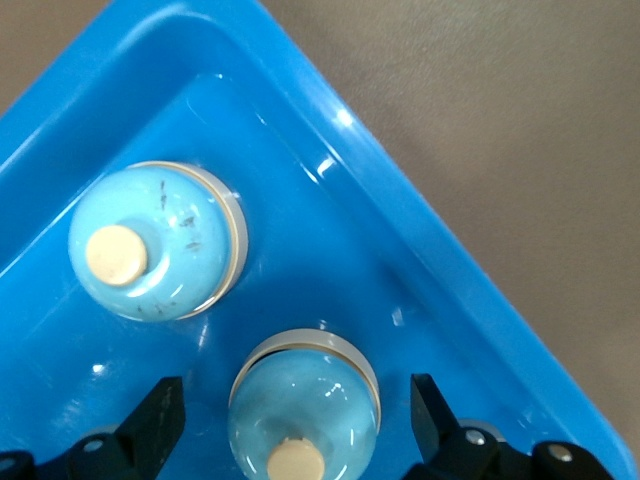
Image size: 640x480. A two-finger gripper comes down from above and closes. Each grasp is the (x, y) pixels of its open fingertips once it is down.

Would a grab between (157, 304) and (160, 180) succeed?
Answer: No

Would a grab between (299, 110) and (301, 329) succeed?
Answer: No

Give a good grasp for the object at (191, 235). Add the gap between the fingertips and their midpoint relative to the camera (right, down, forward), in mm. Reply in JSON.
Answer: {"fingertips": [[135, 140], [202, 342]], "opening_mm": 83, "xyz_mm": [-59, 1, 151]}

